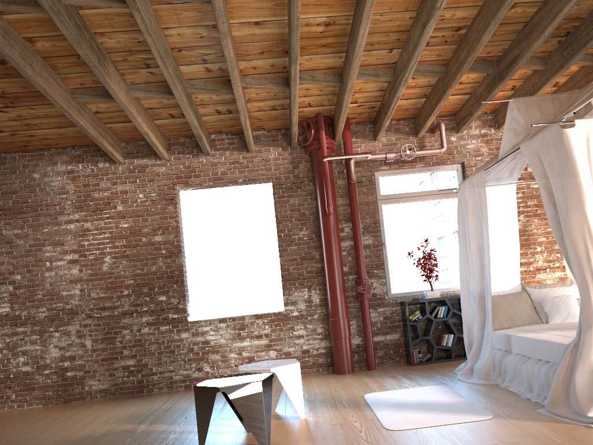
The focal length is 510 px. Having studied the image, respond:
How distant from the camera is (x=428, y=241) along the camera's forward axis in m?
7.10

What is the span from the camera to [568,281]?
222 inches

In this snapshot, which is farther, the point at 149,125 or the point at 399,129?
the point at 399,129

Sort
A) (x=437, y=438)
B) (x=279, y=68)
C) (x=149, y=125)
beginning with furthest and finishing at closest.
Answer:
(x=149, y=125)
(x=279, y=68)
(x=437, y=438)

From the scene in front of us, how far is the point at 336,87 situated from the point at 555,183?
3.03m

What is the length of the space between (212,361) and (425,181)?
12.6 ft

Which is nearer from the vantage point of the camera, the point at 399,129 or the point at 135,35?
the point at 135,35

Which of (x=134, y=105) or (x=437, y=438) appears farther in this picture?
(x=134, y=105)

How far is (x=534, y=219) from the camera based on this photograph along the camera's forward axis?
7066mm

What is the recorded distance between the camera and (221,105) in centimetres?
630

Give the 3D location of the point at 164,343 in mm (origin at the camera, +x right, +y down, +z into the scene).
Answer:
(-1744, 1606, 6756)

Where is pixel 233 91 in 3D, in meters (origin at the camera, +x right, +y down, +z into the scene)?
(-0.69, -1.41, 5.73)

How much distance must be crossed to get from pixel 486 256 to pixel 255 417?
2.80m

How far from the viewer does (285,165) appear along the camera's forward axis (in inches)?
281

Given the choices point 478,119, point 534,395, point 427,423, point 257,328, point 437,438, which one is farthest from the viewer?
point 478,119

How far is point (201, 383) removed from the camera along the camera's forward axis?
385 cm

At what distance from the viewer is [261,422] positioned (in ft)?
11.8

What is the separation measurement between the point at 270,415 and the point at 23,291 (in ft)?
15.2

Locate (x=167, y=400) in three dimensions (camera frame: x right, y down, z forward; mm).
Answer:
(-1528, 2113, 5997)

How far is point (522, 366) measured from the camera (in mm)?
4363

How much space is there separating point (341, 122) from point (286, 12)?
2020mm

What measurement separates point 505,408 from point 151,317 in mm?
4636

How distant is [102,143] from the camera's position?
6365mm
